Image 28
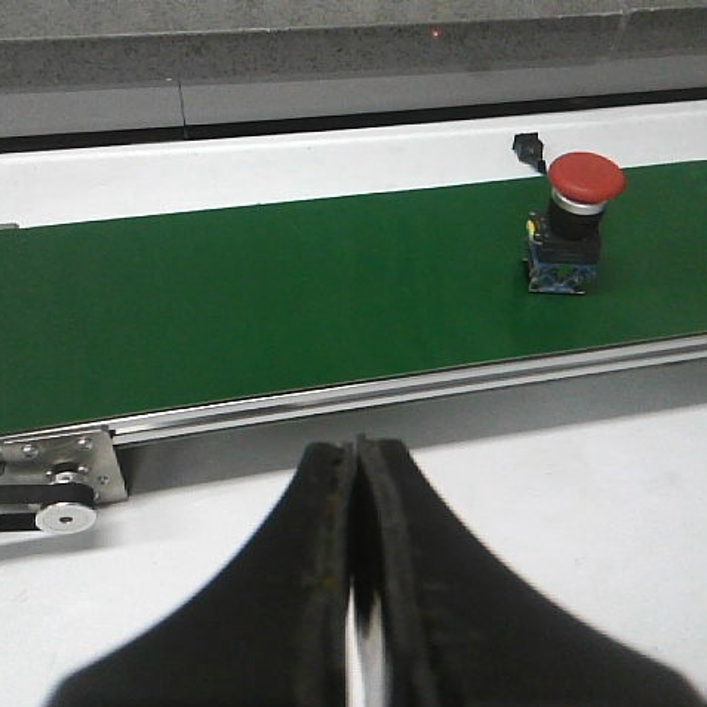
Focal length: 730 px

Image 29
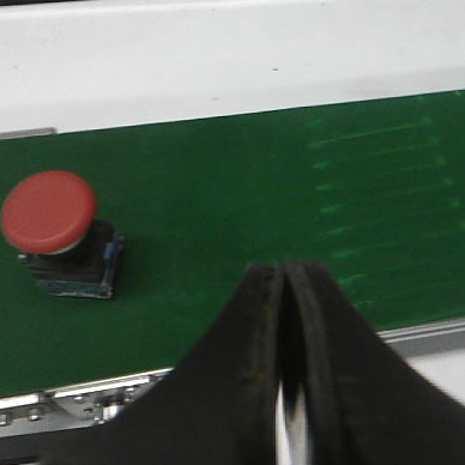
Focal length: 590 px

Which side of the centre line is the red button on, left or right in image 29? left
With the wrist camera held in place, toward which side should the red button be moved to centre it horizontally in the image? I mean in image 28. left
